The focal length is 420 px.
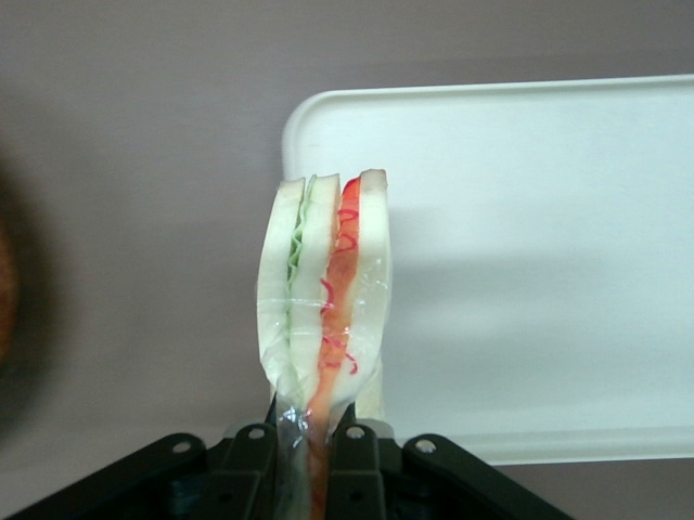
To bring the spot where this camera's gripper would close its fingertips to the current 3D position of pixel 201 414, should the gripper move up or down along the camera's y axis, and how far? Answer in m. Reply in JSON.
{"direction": "down", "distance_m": 0.059}

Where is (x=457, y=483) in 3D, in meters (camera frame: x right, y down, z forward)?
(0.024, 0.050, 0.095)

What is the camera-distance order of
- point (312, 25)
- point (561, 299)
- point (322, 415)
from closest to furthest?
point (322, 415), point (312, 25), point (561, 299)

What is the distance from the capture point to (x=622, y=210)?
289 millimetres

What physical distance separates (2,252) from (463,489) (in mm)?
316

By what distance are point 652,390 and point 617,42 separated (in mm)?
246

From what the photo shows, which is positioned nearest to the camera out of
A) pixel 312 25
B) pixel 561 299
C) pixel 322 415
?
pixel 322 415

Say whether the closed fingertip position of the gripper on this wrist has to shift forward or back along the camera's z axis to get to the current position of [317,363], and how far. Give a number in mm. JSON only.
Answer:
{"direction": "back", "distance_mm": 37}

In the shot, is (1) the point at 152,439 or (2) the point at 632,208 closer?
(2) the point at 632,208

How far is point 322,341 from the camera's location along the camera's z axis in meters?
0.13

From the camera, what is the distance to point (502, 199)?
0.29 metres

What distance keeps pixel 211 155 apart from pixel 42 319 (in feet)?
0.56

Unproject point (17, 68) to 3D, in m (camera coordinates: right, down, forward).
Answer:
(-0.218, -0.129, 0.275)

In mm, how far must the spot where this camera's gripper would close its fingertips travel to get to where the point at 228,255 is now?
162

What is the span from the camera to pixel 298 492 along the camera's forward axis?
4.40 inches

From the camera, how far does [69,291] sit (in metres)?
0.30

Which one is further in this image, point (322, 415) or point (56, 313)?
point (56, 313)

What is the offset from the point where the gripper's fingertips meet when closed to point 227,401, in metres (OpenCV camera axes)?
(-0.079, 0.049, 0.149)

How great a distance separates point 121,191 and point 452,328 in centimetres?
25.0

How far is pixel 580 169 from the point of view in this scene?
0.934 feet

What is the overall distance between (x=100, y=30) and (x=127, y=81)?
35mm

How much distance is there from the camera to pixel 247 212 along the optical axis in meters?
0.29

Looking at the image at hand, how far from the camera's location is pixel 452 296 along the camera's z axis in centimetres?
29.8

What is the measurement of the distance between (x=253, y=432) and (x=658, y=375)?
32.0 cm

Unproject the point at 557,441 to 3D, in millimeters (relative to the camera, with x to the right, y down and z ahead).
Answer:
(157, 133, 315)

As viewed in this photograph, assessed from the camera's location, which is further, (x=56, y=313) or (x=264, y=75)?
(x=56, y=313)

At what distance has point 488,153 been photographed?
283 millimetres
